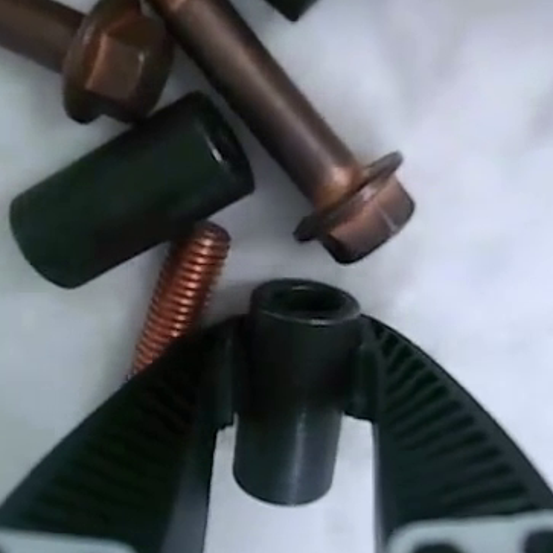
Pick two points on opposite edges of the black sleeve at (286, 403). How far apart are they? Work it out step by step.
Physical size ~ 3.7 cm
Edges: (265, 500), (314, 282)
Apparent size = sqrt((314 - 265)**2 + (500 - 282)**2) = 223 px
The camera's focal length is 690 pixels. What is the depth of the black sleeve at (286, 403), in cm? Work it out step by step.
Distance = focal length * physical size / apparent size = 690 * 3.7 / 223 = 11.4 cm
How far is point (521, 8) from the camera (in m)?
0.104
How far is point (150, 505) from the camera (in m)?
0.083
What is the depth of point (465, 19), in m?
0.105
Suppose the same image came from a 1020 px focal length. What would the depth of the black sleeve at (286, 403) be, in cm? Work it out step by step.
Distance = focal length * physical size / apparent size = 1020 * 3.7 / 223 = 16.9 cm
